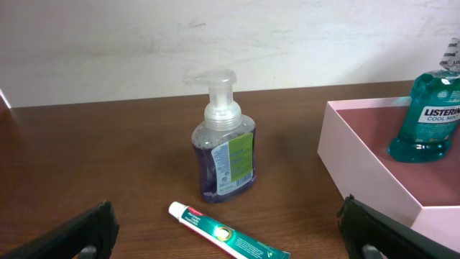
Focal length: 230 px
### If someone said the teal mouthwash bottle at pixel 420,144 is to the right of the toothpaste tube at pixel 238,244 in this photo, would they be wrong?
no

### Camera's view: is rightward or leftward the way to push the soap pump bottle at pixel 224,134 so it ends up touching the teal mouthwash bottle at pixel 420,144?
rightward

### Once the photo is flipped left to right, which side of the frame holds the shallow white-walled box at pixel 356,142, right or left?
left

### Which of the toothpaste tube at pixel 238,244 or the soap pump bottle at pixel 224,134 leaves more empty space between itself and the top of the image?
the toothpaste tube

